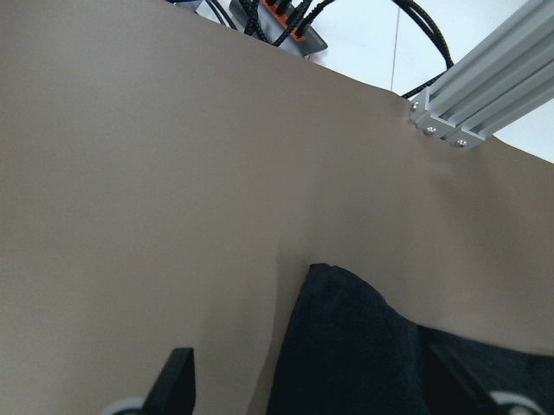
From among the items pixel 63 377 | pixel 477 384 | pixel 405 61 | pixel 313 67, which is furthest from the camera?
pixel 405 61

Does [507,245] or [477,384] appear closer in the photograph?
[477,384]

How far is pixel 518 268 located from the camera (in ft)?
1.14

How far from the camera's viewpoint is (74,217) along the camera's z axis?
23.9 centimetres

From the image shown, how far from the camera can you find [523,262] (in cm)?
35.0

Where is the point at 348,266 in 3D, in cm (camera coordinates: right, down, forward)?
(5.1, 4.1, 29.2)

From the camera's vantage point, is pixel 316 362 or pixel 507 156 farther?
pixel 507 156

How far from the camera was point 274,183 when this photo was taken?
0.956 ft

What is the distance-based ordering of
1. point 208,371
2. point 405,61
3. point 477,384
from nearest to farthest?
point 477,384 → point 208,371 → point 405,61

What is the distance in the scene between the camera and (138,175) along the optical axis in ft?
0.85

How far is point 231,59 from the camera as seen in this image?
1.022 feet

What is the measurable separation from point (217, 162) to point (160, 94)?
0.06 m

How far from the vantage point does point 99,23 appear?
28.3 centimetres

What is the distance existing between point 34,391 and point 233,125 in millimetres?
201

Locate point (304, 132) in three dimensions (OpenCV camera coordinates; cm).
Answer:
(2.1, -6.0, 31.3)

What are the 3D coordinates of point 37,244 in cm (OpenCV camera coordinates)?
(-13.6, 2.0, 22.8)

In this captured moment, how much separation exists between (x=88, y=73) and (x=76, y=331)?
167 mm

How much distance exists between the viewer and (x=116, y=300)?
0.764ft

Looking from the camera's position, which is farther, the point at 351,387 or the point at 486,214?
the point at 486,214

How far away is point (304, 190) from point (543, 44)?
0.18 metres

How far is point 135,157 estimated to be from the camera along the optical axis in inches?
10.35

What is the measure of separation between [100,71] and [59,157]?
0.226 feet

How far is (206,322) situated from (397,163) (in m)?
0.20
